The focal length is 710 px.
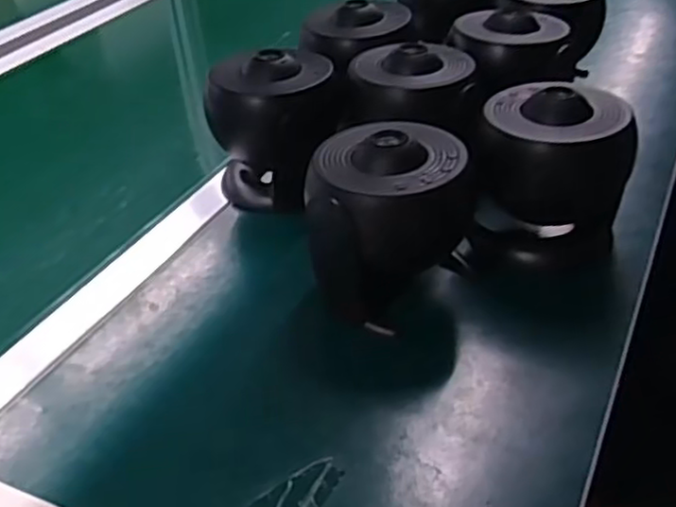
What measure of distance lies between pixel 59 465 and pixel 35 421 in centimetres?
4.7

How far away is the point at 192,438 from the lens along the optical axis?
0.442 metres

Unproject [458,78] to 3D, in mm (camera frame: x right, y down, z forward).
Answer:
(99, -144, 588)

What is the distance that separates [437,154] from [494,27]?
245mm

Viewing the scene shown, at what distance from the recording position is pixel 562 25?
25.92 inches

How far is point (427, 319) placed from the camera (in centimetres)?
52.2

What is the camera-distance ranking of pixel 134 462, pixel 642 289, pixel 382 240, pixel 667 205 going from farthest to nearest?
pixel 667 205 > pixel 642 289 > pixel 382 240 > pixel 134 462

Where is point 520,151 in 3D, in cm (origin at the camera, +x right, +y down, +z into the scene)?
(13.2, -7.3, 51.6)

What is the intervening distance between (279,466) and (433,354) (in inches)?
6.03

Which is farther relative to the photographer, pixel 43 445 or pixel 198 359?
pixel 198 359

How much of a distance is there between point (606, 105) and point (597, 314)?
15.2 cm

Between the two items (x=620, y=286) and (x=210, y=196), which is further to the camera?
(x=210, y=196)

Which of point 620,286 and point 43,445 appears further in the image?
point 620,286

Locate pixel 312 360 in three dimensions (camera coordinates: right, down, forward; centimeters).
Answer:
(-1.9, 7.9, 51.7)

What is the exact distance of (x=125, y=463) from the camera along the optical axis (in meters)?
0.426

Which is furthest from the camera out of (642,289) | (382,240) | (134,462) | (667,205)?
(667,205)

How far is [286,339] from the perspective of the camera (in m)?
0.522

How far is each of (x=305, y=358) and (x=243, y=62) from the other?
261 millimetres

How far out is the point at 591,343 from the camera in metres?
0.496

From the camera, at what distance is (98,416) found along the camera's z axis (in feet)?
1.527

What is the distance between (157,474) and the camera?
41.6cm

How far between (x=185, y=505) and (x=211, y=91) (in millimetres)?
345

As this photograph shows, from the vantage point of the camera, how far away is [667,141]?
0.704m
